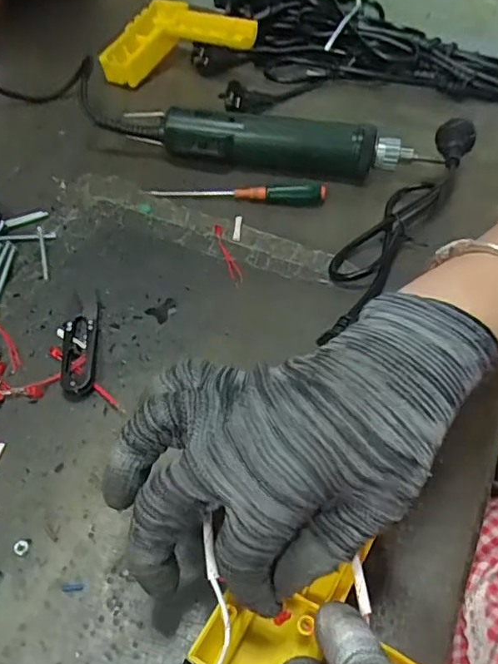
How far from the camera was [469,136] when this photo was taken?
0.486m

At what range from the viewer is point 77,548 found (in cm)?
26.2

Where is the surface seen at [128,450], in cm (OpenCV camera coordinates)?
(-4.9, 4.8, 21.0)

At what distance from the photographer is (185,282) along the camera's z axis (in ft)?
1.300

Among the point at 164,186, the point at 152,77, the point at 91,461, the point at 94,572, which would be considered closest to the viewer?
the point at 94,572

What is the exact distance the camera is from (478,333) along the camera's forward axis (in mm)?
212

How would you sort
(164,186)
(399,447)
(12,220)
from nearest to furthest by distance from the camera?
(399,447) → (12,220) → (164,186)

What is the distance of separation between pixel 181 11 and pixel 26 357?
0.462m

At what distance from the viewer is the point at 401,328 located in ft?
0.712

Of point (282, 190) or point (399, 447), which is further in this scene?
point (282, 190)

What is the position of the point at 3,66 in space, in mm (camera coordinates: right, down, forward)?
(-274, -294, 613)

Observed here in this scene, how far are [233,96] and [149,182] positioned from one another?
140 mm

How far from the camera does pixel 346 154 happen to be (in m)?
0.482

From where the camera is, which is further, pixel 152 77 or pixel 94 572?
pixel 152 77

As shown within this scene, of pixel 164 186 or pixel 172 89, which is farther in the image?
pixel 172 89

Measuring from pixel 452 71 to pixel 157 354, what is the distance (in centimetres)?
49.3

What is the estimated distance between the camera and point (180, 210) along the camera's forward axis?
1.504ft

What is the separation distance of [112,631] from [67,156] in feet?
1.365

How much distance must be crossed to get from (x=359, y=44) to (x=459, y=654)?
615mm

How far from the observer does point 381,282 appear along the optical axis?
0.407m

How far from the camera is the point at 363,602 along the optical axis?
0.212m

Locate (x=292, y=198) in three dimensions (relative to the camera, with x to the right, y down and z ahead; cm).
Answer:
(3.7, -11.2, 46.4)

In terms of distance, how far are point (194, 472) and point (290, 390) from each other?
0.159ft
